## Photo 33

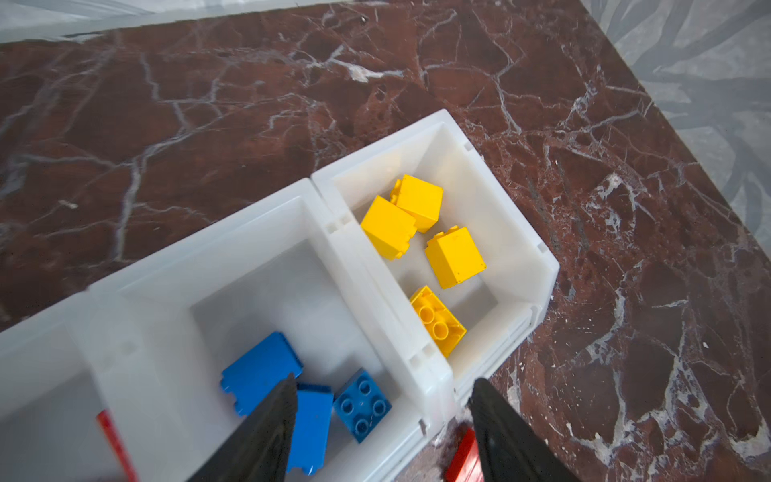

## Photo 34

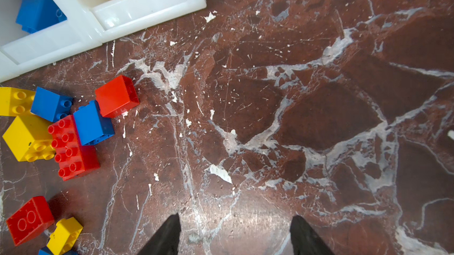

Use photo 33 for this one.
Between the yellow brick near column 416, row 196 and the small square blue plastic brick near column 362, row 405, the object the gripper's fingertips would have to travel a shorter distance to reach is the small square blue plastic brick.
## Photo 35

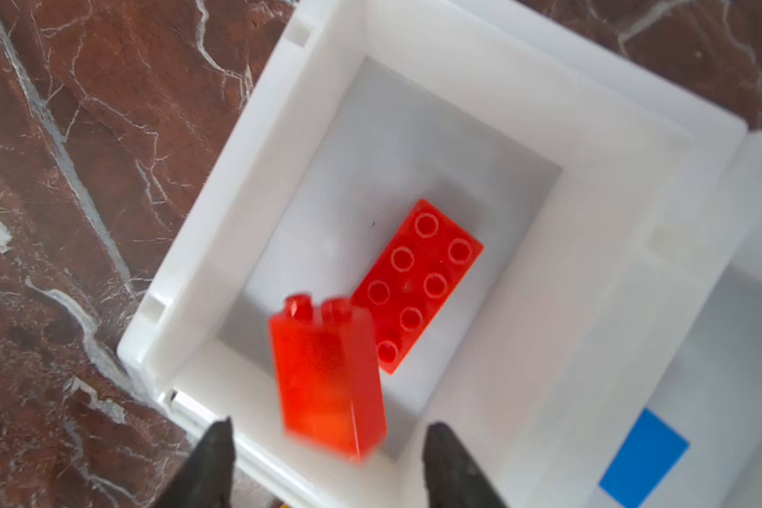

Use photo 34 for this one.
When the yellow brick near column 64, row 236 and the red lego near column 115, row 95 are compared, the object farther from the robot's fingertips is the yellow brick.
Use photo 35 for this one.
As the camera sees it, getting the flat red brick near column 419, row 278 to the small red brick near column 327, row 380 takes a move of 4 centimetres to the left, 2 centimetres down and 4 centimetres back.
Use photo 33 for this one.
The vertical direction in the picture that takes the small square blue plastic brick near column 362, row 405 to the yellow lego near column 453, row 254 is up.
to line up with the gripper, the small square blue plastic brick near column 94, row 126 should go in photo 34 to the right.
